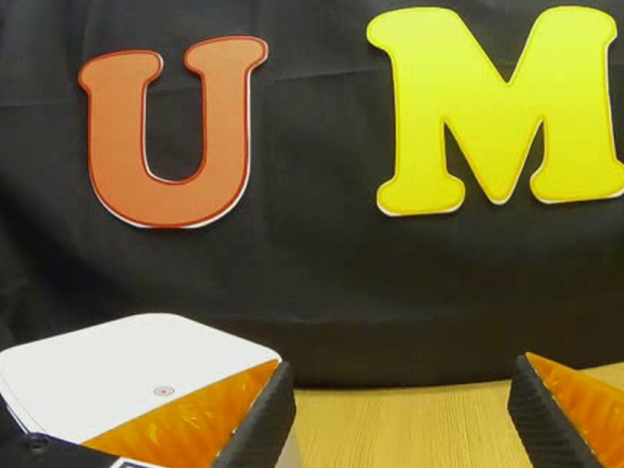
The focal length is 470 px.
### How far is the point at x=71, y=94 from the point at x=383, y=267?
A: 55 cm
B: 32 cm
A

### I'd like to know the distance between the point at x=106, y=257 and the point at x=340, y=16.
A: 81 cm
B: 51 cm
B

### Estimate the distance between the camera and the point at x=340, y=16.
A: 112 cm
B: 53 cm
B

### What is the Euclidean distance between the point at x=332, y=311 and the point at x=569, y=285?
A: 17 cm
B: 32 cm
C: 5 cm
D: 9 cm
B

